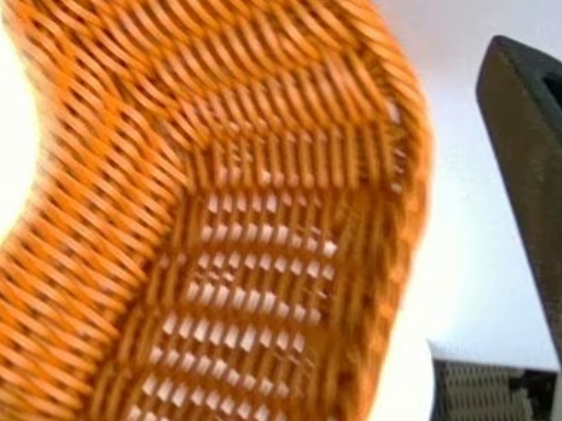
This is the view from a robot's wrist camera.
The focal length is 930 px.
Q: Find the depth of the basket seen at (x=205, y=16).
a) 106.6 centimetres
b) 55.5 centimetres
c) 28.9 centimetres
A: c
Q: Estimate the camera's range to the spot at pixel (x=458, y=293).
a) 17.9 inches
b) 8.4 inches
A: a
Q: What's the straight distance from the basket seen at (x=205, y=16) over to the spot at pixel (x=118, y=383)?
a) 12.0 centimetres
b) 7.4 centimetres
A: a
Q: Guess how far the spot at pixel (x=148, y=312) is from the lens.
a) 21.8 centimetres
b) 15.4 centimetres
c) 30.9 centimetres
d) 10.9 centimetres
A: c
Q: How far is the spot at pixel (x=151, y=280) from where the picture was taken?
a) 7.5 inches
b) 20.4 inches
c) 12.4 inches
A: c
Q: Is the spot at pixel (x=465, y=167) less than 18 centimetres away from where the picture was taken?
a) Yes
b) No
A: b
